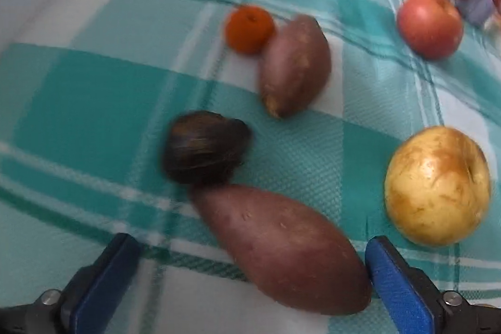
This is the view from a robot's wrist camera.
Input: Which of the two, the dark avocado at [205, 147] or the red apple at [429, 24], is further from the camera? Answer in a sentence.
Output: Seen from the camera, of the dark avocado at [205, 147] and the red apple at [429, 24] the further one is the red apple.
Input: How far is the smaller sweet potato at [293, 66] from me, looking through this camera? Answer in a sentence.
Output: The scene depth at the smaller sweet potato at [293, 66] is 133 millimeters.
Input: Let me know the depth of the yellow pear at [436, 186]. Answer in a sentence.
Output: Measured from the camera, the yellow pear at [436, 186] is 107 millimeters away.
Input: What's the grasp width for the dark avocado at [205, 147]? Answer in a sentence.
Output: The dark avocado at [205, 147] has a width of 34 millimeters.
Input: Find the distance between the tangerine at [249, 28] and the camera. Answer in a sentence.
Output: The distance between the camera and the tangerine at [249, 28] comes out to 157 millimeters.
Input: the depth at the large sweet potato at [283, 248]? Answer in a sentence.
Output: The estimated depth of the large sweet potato at [283, 248] from the camera is 94 millimeters.
